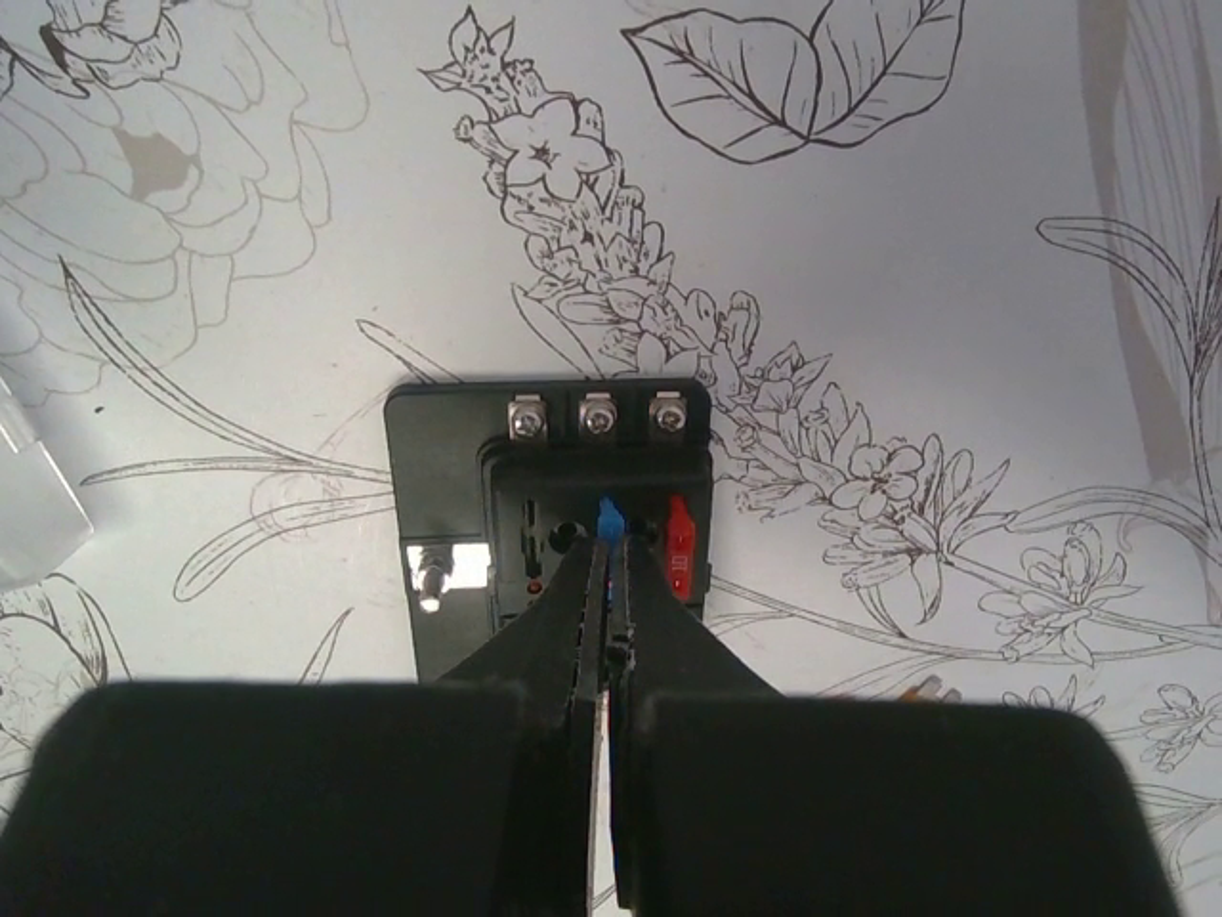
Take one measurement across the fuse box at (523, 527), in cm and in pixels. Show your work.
Real span ≈ 7.1 cm
Edges: (397, 531), (714, 523)
Apparent span = √((714 - 397)² + (531 - 523)²) = 317 px
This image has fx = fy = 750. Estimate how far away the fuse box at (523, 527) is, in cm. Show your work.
Depth = focal length × real span / apparent span = 750 × 7.1 / 317 = 16.8 cm
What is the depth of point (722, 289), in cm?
15.9
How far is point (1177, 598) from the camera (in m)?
0.212
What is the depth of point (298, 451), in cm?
16.4
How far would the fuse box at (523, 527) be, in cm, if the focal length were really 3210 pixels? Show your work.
Depth = focal length × real span / apparent span = 3210 × 7.1 / 317 = 71.9 cm
